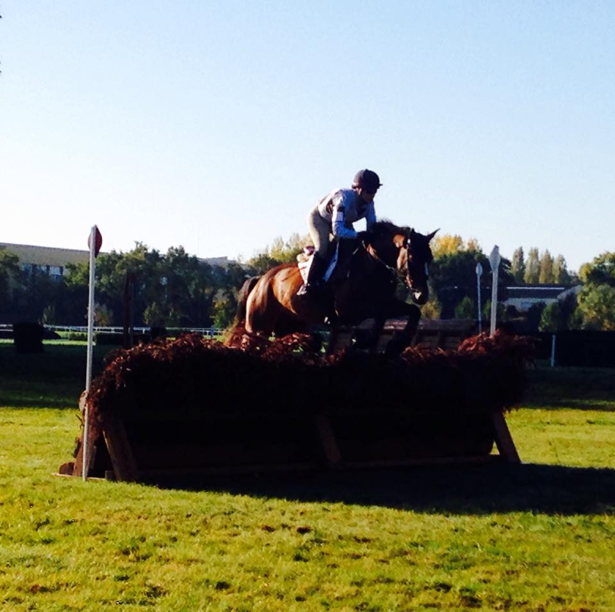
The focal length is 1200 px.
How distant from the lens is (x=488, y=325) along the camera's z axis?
40.2 metres

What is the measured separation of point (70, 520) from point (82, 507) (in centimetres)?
60

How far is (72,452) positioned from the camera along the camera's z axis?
520 inches

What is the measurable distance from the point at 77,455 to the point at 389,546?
4250 mm

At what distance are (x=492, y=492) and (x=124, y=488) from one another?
10.3ft

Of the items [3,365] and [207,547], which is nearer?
[207,547]

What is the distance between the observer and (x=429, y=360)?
12.0 metres

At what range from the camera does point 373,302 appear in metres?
12.0

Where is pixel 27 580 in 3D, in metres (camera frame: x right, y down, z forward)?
(-1.54, 1.51, 6.61)

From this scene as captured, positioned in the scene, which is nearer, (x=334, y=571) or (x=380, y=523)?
(x=334, y=571)

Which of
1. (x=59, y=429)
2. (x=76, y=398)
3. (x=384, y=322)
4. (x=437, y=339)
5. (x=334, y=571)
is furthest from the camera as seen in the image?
(x=437, y=339)

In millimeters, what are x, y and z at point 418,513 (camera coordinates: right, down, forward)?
(851, 1587, 9211)

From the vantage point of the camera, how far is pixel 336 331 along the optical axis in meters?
12.6

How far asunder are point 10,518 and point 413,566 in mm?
3071

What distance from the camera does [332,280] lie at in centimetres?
1214

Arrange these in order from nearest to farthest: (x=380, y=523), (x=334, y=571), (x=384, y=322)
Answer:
(x=334, y=571) < (x=380, y=523) < (x=384, y=322)

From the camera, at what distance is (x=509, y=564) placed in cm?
732

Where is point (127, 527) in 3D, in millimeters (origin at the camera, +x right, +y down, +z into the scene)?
(-1237, 1529, 8281)

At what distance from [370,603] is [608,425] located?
13.8 metres

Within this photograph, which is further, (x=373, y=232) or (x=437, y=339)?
(x=437, y=339)

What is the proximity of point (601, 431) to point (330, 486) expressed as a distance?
26.9 feet

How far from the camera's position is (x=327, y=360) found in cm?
1145

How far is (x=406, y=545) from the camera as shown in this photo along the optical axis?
7.83 metres
